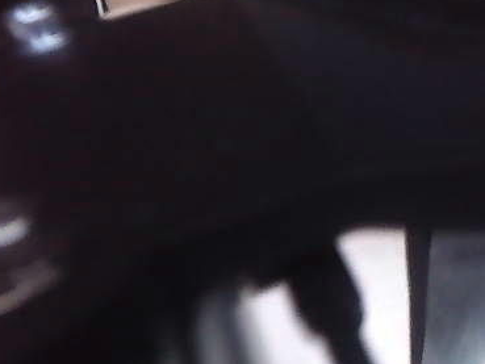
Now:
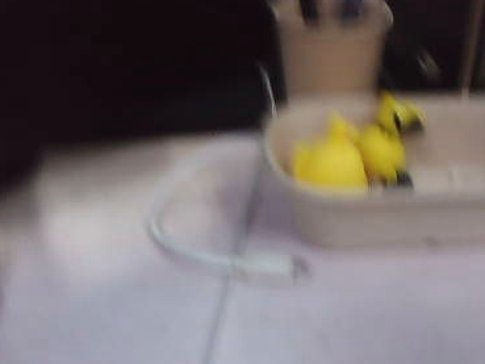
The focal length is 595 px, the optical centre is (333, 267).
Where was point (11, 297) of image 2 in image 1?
out of view
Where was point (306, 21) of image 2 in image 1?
out of view
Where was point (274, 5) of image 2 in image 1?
out of view
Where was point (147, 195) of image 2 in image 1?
out of view
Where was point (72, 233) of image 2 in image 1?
out of view
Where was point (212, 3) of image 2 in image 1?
out of view
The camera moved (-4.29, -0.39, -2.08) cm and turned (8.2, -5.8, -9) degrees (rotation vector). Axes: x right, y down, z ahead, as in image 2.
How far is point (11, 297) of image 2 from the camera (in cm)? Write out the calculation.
Same point in image 1: out of view, so can't triangulate
Depth ≈ 29.7 cm
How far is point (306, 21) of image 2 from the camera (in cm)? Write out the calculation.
Same point in image 1: out of view, so can't triangulate
Depth ≈ 34.6 cm
